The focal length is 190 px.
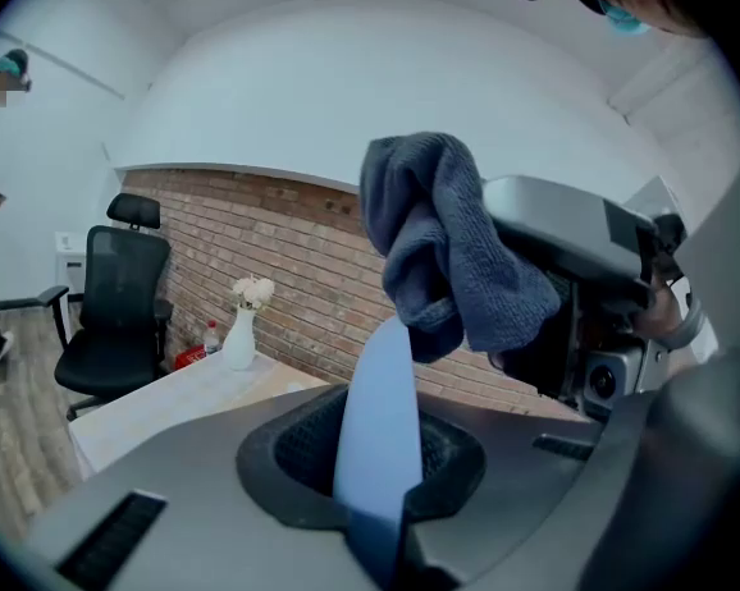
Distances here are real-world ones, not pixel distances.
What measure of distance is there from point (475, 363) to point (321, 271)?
0.77 m

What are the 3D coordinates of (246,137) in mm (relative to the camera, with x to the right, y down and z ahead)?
(-543, -718, 619)

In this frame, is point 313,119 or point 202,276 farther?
point 202,276

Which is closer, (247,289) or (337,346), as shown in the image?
(247,289)

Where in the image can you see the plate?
[378,407]

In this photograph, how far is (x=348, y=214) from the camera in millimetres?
762

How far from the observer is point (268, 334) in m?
0.83

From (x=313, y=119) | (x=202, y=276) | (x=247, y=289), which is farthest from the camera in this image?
(x=202, y=276)

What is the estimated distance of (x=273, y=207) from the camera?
780mm

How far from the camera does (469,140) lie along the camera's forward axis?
56.6cm

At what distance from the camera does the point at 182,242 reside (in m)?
0.83

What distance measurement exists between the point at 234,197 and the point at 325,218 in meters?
0.53

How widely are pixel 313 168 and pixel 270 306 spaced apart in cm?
61.2

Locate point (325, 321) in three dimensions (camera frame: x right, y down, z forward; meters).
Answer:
(-0.186, 0.112, 0.800)

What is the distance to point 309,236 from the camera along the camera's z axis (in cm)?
77.8

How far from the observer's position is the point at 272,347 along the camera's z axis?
0.83 metres

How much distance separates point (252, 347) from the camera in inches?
21.64

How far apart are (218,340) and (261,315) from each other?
9.42 inches
